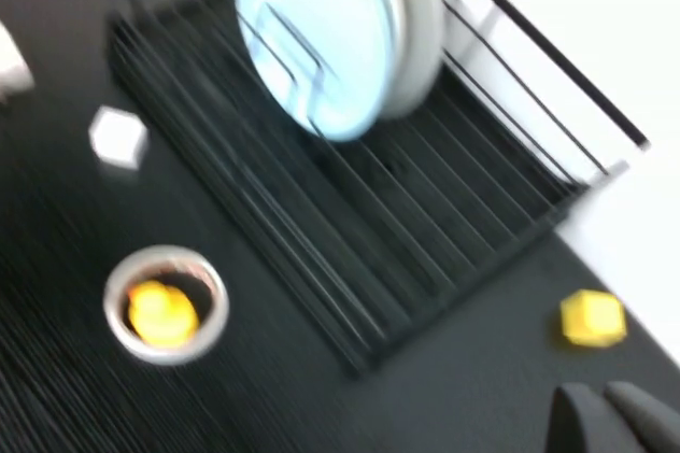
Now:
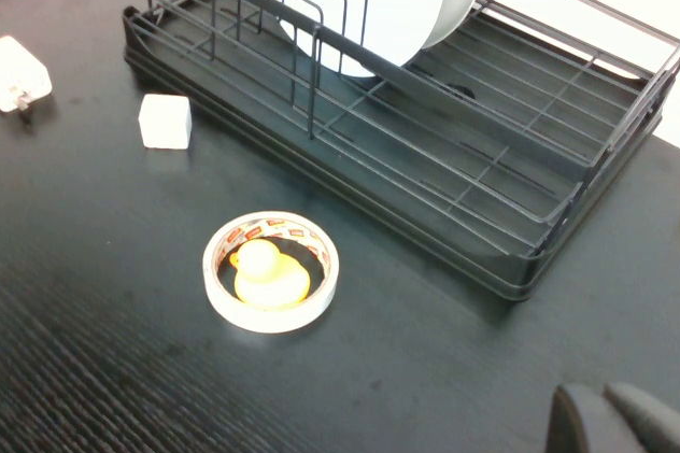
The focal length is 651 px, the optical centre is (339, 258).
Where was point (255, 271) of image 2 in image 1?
[147, 314]
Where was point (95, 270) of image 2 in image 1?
[20, 270]
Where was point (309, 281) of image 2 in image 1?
[194, 323]
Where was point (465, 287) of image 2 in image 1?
[330, 352]
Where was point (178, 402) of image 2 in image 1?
[59, 407]
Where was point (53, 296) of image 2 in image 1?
out of view
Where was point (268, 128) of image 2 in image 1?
[208, 159]
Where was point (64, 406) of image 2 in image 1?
out of view
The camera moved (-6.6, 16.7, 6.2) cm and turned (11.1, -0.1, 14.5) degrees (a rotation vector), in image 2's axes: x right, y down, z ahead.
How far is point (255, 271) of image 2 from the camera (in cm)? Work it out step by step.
Match in image 1: (147, 314)
Lens distortion: small
With the camera's turn undone = (147, 314) rotated by (-11.1, 0.1, -14.5) degrees = (177, 493)
Disparity in y = 493 - 271 = 222 px
Pixels from centre = 493 - 258 = 235 px
Depth = (focal length · move down - pixels from centre · move ahead) / disparity = (651 · 16.7 - 235 · 6.2) / 222 = (10871.7 - 1457) / 222 = 9414.7 / 222 = 42.4 cm
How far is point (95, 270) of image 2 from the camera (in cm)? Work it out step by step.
Match in image 1: (20, 270)
Lens distortion: small
With the camera's turn undone = (20, 270) rotated by (-11.1, 0.1, -14.5) degrees = (40, 480)
Disparity in y = 480 - 270 = 210 px
Pixels from centre = 480 - 258 = 222 px
Depth = (focal length · move down - pixels from centre · move ahead) / disparity = (651 · 16.7 - 222 · 6.2) / 210 = (10871.7 - 1376.4) / 210 = 9495.3 / 210 = 45.2 cm
